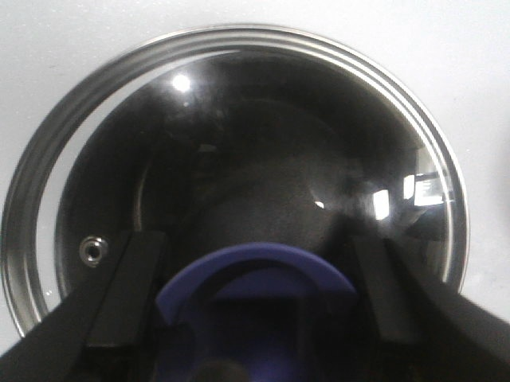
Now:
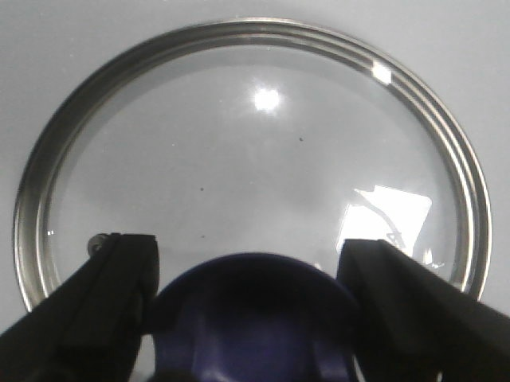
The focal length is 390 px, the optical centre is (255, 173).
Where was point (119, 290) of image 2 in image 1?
on the gripper
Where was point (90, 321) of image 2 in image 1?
on the gripper
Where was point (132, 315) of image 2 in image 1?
on the gripper
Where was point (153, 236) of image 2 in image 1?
on the gripper
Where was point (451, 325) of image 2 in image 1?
on the gripper
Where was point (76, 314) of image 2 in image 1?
on the gripper
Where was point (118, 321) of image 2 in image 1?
on the gripper
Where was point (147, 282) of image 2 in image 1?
on the gripper
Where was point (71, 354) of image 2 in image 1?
on the gripper
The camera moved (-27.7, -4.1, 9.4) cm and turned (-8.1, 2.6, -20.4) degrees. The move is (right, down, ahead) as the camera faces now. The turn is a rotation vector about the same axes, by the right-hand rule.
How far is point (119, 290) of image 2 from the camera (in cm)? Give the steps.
Same point in image 1: it moves with the camera, so can't triangulate
Depth ≈ 8.5 cm
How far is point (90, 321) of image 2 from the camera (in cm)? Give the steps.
Same point in image 1: it moves with the camera, so can't triangulate
Depth ≈ 7.6 cm
